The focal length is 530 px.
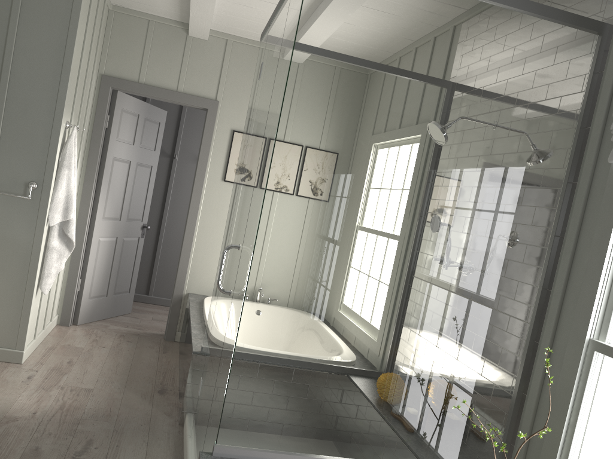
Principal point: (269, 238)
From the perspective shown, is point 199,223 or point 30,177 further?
point 199,223

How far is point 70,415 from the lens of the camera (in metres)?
3.03

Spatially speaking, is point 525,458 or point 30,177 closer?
point 525,458

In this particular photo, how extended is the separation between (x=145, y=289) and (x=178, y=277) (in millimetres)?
1439

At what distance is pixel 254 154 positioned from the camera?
2.38m

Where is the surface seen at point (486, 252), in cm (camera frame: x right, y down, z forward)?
(85, 6, 208)

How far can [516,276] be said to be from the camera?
212cm

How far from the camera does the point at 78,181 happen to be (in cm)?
450

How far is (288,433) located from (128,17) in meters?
3.80

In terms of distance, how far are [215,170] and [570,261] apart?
324 cm

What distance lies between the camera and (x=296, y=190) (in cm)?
193

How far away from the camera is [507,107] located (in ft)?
6.66

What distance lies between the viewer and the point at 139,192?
5.16 metres

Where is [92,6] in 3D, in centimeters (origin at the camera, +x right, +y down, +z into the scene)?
(-125, -164, 375)

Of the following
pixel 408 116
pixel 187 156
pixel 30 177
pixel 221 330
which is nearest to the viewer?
pixel 408 116

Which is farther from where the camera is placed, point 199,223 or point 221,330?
point 199,223

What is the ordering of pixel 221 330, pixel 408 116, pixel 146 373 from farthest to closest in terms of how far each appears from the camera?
1. pixel 146 373
2. pixel 221 330
3. pixel 408 116

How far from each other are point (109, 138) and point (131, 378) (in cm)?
207

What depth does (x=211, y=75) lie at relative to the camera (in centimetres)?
463

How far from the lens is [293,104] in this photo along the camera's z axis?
6.22 feet

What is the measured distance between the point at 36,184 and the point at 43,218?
0.76 feet

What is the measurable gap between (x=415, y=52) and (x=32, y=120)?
260cm

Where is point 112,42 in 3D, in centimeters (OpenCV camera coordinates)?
(-132, -165, 447)
